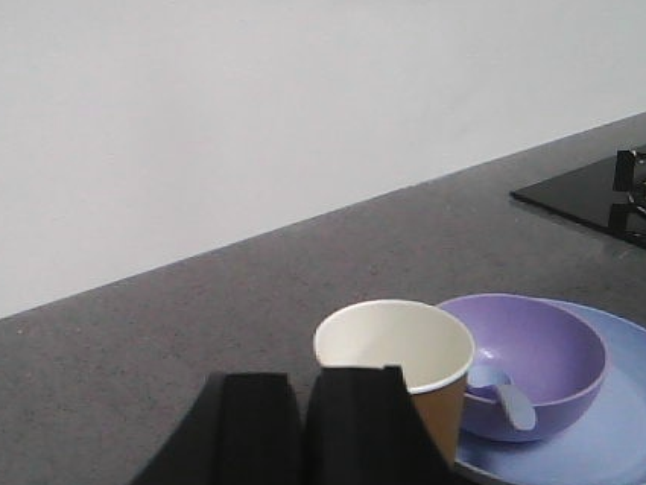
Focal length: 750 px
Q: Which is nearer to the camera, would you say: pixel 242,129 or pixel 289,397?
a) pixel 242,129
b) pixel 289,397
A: b
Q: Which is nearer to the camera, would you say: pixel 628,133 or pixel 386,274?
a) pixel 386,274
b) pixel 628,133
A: a
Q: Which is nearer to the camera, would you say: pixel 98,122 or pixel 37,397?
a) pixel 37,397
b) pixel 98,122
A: a
